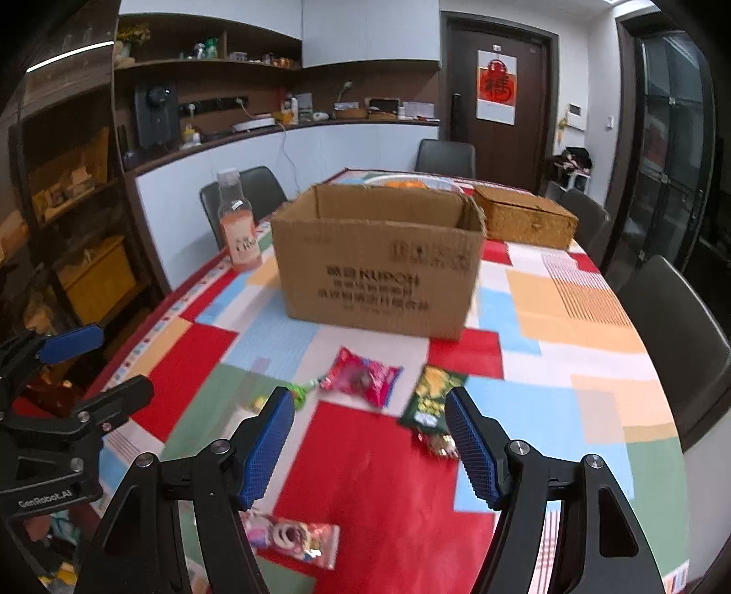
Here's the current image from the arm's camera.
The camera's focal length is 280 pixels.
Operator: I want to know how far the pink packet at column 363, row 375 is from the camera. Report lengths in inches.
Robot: 11.1 inches
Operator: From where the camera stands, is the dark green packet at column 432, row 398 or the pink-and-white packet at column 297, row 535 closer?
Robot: the pink-and-white packet
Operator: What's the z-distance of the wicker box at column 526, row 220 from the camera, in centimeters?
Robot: 54.2 centimeters
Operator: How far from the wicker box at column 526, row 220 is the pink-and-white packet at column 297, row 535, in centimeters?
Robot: 67.8 centimeters
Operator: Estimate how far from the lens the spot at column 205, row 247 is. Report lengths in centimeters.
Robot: 106.6 centimeters
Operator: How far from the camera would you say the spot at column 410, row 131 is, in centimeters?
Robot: 167.9 centimeters
